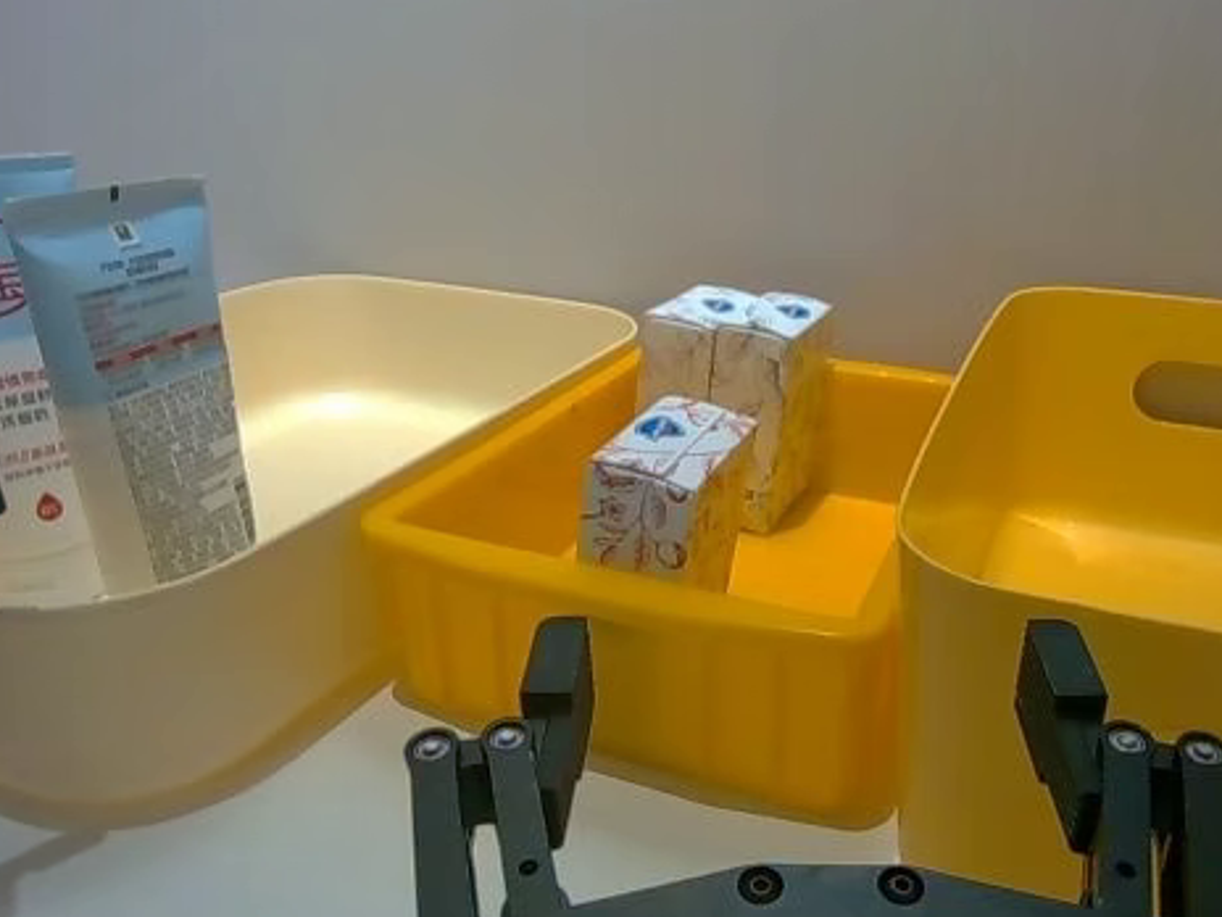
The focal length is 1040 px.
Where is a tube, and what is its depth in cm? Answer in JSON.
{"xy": [117, 259], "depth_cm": 32.5}
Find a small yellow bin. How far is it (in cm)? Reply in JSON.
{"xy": [749, 696], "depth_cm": 30.6}
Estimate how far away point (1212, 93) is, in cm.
43.1
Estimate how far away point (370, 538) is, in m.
0.337
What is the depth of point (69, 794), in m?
0.305
